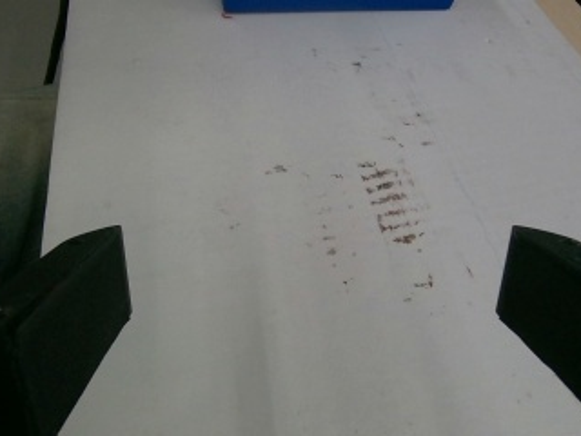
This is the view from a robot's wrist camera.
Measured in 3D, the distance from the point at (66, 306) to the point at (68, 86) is 12 inches.
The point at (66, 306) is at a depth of 3 inches.
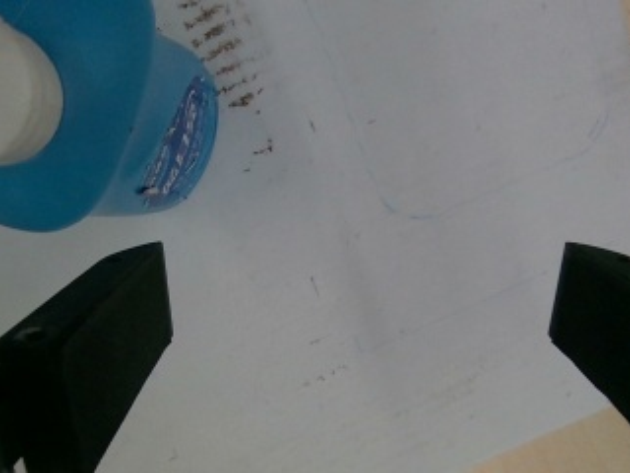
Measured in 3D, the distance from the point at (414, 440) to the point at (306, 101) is 10 inches.
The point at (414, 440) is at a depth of 12 inches.
